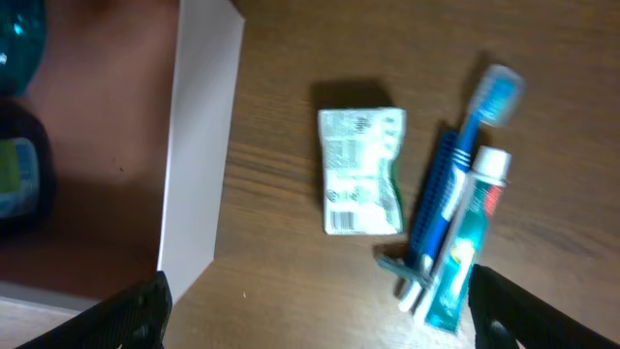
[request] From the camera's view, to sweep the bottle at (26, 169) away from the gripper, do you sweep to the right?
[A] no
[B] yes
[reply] A
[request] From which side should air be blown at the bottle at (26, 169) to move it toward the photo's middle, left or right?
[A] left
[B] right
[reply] A
